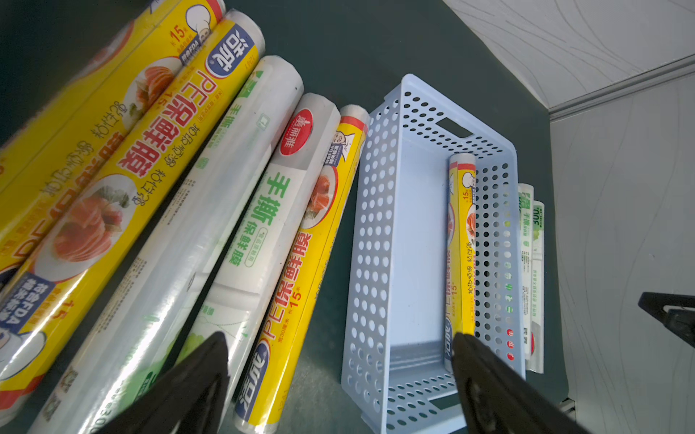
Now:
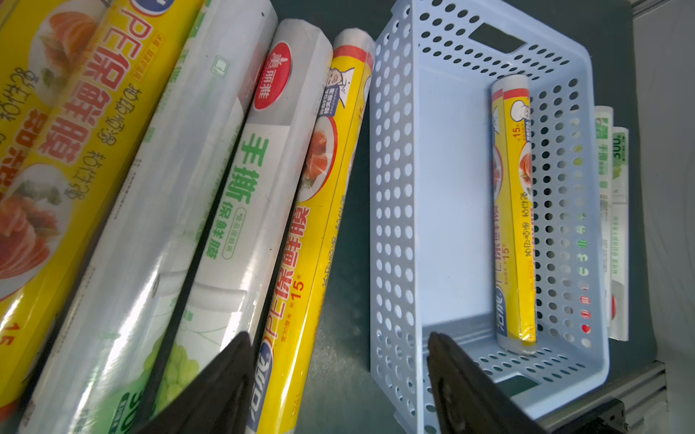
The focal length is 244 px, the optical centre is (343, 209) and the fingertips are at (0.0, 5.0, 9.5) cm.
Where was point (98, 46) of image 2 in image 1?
[177, 94]
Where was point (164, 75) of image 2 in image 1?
[215, 119]
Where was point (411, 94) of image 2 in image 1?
[395, 161]
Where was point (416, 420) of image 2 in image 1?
[381, 420]
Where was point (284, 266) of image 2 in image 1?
[286, 279]
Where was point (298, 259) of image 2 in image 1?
[298, 274]
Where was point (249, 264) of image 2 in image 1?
[264, 272]
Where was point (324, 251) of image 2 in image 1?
[319, 270]
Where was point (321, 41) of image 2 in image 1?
[334, 112]
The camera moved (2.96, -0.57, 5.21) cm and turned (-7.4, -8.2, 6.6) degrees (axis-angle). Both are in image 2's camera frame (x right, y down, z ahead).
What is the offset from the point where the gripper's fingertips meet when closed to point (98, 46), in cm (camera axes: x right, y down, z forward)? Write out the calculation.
Same point in image 1: (177, 94)
Lens distortion: small
Without the rotation = (177, 94) rotated by (7.4, 8.2, -6.6) degrees = (202, 83)
Parallax in x = 202 − 98 = 104 px
Pixels from centre = 202 − 343 = -141 px
Depth = (focal length × move right − pixels from centre × move ahead) / parallax = (244 × 2.96 − (-141) × 5.21) / 104 = (722.24 − (-734.61)) / 104 = 1456.85 / 104 = 14.0 cm
Right of the camera ≈ -14.1 cm
Down from the camera ≈ -8.8 cm
From the fingertips = (right, down, depth) − fingertips = (-14.1, -8.8, 14.0) − (0.0, 5.0, 9.5) = (-14.1, -13.8, 4.5) cm
Would closing now pinch that exact spot? no
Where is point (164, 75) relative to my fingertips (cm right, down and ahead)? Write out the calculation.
Same point in image 1: (215, 119)
Lens distortion: small
Without the rotation = (215, 119) rotated by (7.4, 8.2, -6.6) degrees = (240, 102)
Parallax in x = 240 − 164 = 76 px
Pixels from centre = 240 − 343 = -103 px
Depth = (focal length × move right − pixels from centre × move ahead) / parallax = (244 × 2.96 − (-103) × 5.21) / 76 = (722.24 − (-536.63)) / 76 = 1258.87 / 76 = 16.6 cm
Right of the camera ≈ -12.2 cm
Down from the camera ≈ -8.6 cm
From the fingertips = (right, down, depth) − fingertips = (-12.2, -8.6, 16.6) − (0.0, 5.0, 9.5) = (-12.2, -13.6, 7.1) cm
Would closing now pinch that exact spot? no
